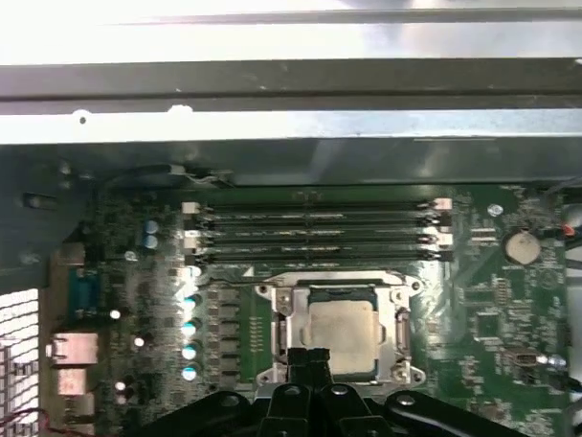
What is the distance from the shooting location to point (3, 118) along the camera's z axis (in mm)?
87

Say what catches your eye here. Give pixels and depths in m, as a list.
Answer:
- green motherboard (479, 310): 0.236 m
- cpu cover (400, 320): 0.229 m

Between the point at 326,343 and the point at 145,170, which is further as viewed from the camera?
the point at 326,343

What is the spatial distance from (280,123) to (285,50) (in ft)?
0.664

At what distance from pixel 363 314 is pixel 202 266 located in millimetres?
101

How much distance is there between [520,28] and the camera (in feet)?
0.883

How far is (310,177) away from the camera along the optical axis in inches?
8.56

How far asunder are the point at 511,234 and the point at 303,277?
0.133 meters

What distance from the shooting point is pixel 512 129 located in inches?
3.54

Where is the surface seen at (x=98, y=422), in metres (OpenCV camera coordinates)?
(-0.114, 0.120, 0.219)

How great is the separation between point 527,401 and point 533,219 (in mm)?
112

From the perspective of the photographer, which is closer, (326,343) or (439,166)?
(439,166)

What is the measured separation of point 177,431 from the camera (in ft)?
0.308

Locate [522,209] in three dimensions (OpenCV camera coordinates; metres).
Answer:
(0.146, -0.006, 0.240)

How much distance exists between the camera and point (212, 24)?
0.873 feet

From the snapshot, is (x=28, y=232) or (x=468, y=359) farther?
(x=468, y=359)

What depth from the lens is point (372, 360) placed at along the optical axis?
0.742 ft

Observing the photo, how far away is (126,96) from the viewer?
0.088 meters
